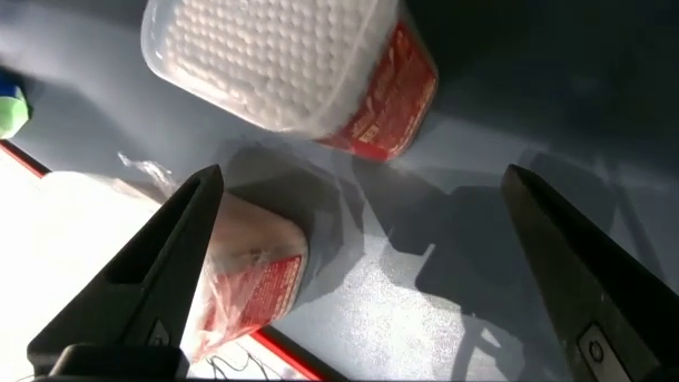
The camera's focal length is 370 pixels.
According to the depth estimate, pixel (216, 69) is 11.6 centimetres from the camera.
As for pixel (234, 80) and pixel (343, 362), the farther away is pixel (343, 362).
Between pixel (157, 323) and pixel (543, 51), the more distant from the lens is pixel (543, 51).
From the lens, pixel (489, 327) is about 15.7 centimetres away.
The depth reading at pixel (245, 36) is 10.9 centimetres.
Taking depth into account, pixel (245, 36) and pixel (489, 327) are 14.8 centimetres apart.
